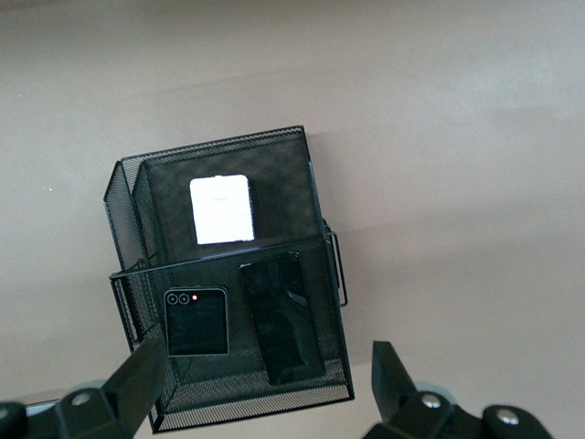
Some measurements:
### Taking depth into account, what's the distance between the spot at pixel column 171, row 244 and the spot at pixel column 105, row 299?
Roughly 5.5 inches in a straight line.

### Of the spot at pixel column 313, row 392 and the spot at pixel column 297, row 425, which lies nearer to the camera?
The spot at pixel column 313, row 392, it seems.

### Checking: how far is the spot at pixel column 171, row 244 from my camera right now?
The depth is 21.2 inches.

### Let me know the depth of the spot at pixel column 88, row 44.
Approximately 19.8 inches.

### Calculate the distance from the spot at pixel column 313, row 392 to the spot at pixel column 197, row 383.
It's about 6.9 inches.

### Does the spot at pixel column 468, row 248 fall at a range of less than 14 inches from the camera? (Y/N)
N

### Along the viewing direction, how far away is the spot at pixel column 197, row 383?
The spot at pixel column 197, row 383 sits about 19.7 inches away.

